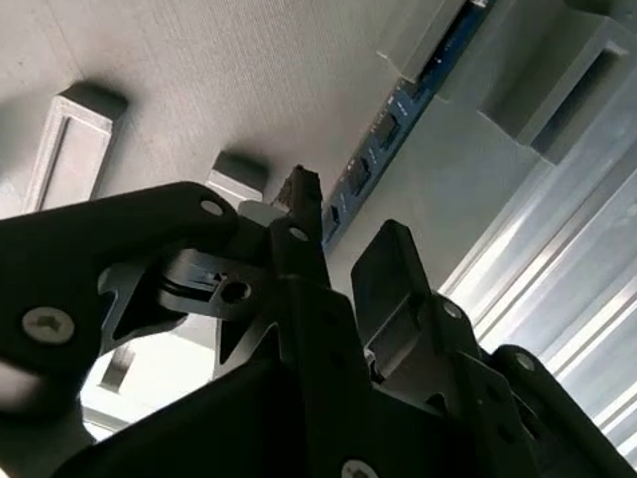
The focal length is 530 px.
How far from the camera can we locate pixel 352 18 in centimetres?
14.9

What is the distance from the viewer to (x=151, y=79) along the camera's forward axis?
0.509 feet

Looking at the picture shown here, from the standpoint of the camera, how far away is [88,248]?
8.6 cm

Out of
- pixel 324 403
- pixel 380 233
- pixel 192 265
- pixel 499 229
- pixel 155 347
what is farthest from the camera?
pixel 155 347

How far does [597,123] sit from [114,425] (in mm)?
227

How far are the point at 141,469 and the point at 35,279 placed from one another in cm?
3.3

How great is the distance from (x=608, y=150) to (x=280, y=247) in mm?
122

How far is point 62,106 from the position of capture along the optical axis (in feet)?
0.482

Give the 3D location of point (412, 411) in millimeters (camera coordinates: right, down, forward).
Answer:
(16, 30, 90)

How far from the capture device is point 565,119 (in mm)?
141

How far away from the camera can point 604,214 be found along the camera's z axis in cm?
18.6

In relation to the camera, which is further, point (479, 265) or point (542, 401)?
point (479, 265)

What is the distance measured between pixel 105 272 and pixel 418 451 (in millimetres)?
57

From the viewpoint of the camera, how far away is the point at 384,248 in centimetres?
14.9

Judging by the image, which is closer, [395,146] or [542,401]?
[542,401]

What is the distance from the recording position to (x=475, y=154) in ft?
0.556

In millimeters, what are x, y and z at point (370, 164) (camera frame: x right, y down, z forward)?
(15, -21, 153)

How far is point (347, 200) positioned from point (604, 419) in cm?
16.8

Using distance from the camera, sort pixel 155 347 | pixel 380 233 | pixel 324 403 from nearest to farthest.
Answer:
pixel 324 403 → pixel 380 233 → pixel 155 347

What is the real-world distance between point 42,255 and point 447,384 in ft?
0.241

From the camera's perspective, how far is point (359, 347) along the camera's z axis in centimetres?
9.1

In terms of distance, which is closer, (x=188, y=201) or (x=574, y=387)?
(x=188, y=201)

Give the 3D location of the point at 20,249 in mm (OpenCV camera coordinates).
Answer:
(-45, 2, 79)
